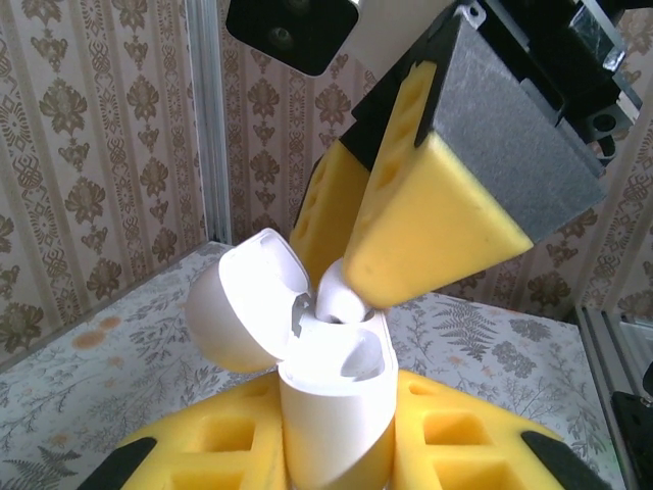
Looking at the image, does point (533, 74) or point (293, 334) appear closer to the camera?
point (293, 334)

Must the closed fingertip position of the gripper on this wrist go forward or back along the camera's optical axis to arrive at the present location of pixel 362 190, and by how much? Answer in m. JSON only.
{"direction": "forward", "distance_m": 0.054}

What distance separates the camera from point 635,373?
539mm

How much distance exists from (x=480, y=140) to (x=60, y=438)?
508mm

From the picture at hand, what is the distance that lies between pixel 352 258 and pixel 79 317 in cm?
66.9

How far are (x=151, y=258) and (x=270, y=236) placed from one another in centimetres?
72.2

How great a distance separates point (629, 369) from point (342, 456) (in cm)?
64.9

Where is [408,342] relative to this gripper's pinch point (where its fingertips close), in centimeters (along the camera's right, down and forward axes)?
(11.3, 10.7, 48.7)

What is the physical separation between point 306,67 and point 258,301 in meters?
0.112

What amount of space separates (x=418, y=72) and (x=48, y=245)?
61.9 centimetres

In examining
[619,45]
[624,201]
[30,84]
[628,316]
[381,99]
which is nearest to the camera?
[619,45]

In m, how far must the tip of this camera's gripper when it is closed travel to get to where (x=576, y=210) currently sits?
0.072

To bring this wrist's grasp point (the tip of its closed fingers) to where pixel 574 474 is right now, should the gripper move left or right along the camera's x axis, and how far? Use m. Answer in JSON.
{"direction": "right", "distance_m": 0.032}

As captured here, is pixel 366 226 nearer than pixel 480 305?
Yes

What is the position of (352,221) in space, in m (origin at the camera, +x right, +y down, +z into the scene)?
(0.008, -0.009, 0.142)

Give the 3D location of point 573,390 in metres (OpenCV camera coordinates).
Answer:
(0.316, 0.187, 0.509)

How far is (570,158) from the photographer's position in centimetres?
9.8

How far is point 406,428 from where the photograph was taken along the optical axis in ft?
0.221

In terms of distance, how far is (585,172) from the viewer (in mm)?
99

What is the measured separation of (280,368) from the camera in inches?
2.70

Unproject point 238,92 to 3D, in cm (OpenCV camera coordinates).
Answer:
(-17.7, -29.6, 76.5)

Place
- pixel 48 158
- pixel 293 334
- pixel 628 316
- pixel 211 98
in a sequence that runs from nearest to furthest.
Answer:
1. pixel 293 334
2. pixel 48 158
3. pixel 628 316
4. pixel 211 98

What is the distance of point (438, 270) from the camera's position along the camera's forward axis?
0.299 feet

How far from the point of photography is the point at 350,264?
94 mm

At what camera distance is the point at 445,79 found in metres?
0.086

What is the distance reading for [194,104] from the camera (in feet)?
2.538

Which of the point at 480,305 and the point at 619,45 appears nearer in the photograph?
the point at 619,45
